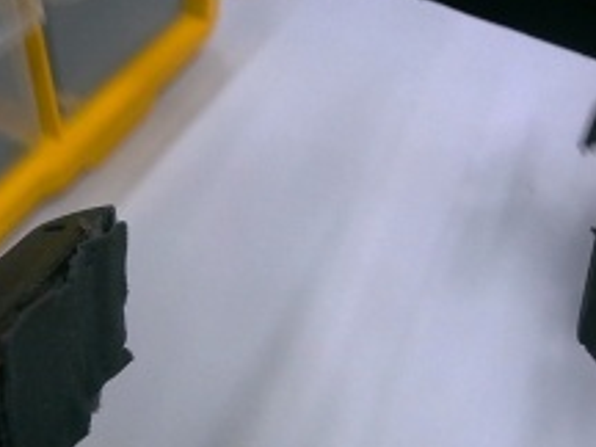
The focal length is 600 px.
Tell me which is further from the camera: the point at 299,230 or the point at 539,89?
the point at 539,89

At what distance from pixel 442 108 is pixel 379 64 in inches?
2.02

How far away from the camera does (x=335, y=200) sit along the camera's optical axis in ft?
0.999

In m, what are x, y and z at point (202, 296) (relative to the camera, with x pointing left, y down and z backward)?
(0.041, 0.031, -0.258)

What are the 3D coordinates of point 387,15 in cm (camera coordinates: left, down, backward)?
(-6.3, -14.5, -41.8)

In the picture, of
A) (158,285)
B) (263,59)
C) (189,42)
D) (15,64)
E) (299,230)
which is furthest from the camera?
(263,59)

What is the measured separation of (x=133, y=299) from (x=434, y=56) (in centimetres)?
25.8

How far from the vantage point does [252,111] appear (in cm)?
33.5

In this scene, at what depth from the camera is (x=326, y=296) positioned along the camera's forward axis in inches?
10.55

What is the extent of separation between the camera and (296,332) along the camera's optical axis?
0.835ft

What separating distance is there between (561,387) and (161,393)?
169 millimetres

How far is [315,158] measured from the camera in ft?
1.052

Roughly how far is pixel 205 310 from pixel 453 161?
0.167 m

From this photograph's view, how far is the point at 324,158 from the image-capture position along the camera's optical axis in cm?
32.2

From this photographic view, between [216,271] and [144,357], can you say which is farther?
[216,271]

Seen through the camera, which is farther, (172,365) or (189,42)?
(189,42)

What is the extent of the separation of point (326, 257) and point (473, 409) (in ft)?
0.300

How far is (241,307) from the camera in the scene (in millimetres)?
257

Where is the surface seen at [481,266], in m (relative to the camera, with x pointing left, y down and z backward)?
(-0.090, 0.021, -0.294)

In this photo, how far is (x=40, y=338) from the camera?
0.070m

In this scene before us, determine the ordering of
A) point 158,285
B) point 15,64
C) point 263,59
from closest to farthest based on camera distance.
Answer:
point 15,64
point 158,285
point 263,59

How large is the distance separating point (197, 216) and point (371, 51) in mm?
178

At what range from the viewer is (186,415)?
0.225m
